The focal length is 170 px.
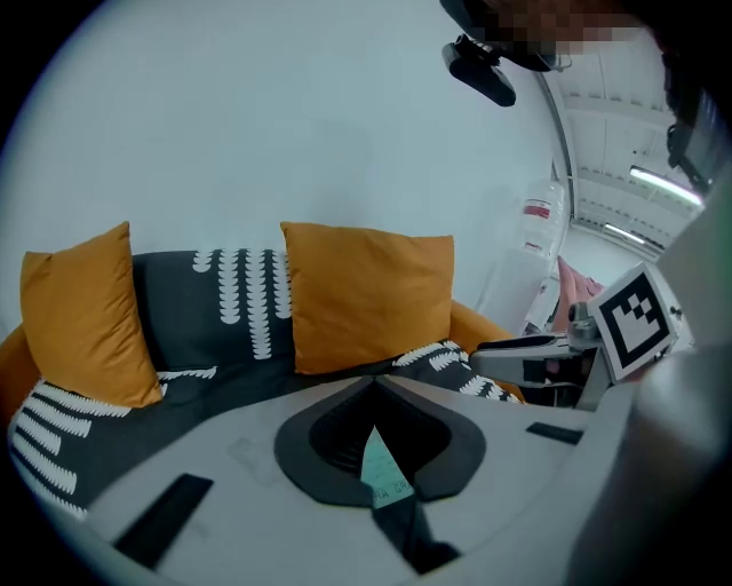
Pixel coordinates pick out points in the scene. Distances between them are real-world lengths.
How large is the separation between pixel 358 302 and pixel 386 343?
14.5 cm

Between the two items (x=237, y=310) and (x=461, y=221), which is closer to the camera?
(x=237, y=310)

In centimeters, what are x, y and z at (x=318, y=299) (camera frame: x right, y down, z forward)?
(-10.4, 1.4, 34.3)

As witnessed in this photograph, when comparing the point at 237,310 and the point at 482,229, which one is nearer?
the point at 237,310

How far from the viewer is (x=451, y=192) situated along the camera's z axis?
61.5 cm

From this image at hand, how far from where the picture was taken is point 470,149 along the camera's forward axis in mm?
562

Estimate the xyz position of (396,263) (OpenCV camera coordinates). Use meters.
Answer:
(0.064, -0.068, 0.407)

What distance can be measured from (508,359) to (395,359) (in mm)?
399

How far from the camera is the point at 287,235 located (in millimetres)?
321

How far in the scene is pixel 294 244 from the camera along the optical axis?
32.3 cm

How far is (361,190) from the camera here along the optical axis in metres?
0.456

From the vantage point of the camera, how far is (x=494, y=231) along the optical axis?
34.18 inches

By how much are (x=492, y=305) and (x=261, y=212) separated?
1.352 m

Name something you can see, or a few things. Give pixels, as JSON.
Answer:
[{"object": "book", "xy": [383, 469]}]

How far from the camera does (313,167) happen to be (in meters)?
0.371

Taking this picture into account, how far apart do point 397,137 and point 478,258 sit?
763 millimetres

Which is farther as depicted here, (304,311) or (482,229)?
(482,229)

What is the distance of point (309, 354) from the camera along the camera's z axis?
1.210 ft
